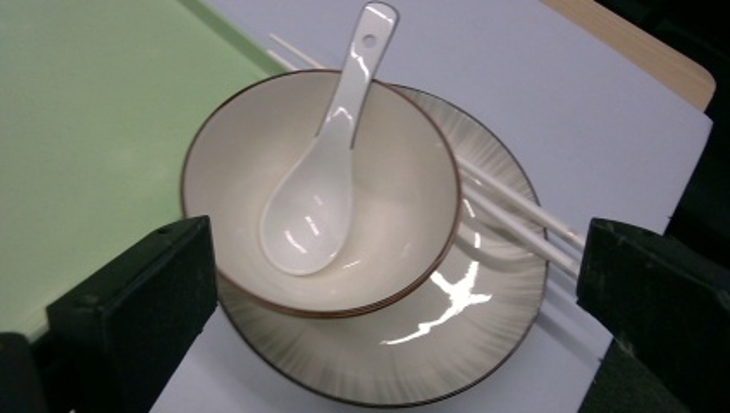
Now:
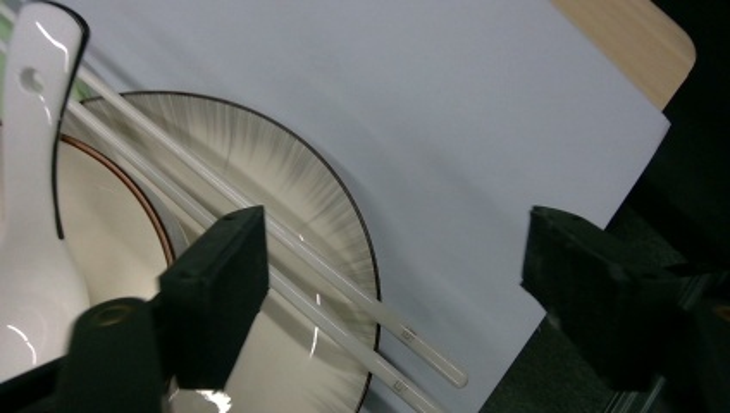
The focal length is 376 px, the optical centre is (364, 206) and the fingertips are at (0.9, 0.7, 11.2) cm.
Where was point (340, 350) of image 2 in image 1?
[512, 248]
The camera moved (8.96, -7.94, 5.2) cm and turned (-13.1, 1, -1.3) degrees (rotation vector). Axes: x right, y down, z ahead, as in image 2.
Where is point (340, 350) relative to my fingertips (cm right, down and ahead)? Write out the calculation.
Same point in image 1: (512, 248)
Lens distortion: small
With the camera's turn undone = (512, 248) rotated by (13.1, -1, 1.3) degrees = (504, 165)
Parallax in y = 165 - 350 = -185 px
Pixels from centre = 165 - 206 = -41 px
Depth = (focal length × move down - pixels from centre × move ahead) / parallax = (376 × (-7.94) - (-41) × 5.2) / (-185) = (-2985.44 - (-213.2)) / (-185) = -2772.24 / (-185) = 15.0 cm
Right of the camera = (x - centre x) × depth / focal length = (340 - 364) × 15.0 / 376 = -1.0 cm
Down from the camera = (y - centre y) × depth / focal length = (350 - 206) × 15.0 / 376 = 5.7 cm
From the fingertips = (right, down, depth) - fingertips = (-1.0, 5.7, 15.0) - (0.9, 0.7, 11.2) = (-1.9, 5.0, 3.8) cm
Between the fingers? no
